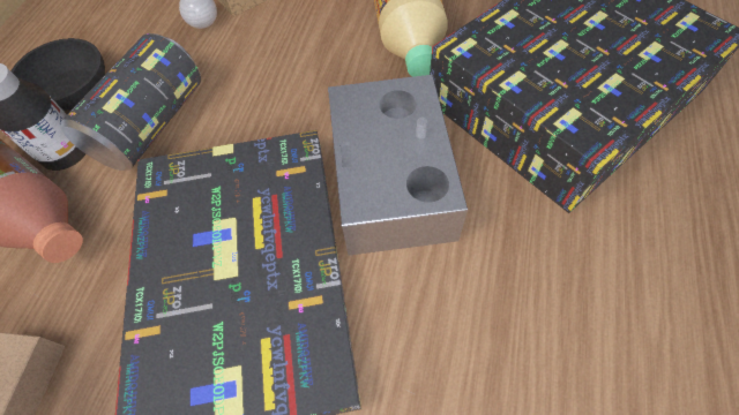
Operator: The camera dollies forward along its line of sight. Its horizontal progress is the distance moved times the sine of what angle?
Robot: 30 degrees
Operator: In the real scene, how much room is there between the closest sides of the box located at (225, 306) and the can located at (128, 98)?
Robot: 0.7 centimetres
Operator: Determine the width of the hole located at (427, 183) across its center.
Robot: 3.3 centimetres
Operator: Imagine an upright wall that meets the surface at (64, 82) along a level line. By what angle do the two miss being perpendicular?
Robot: 0 degrees
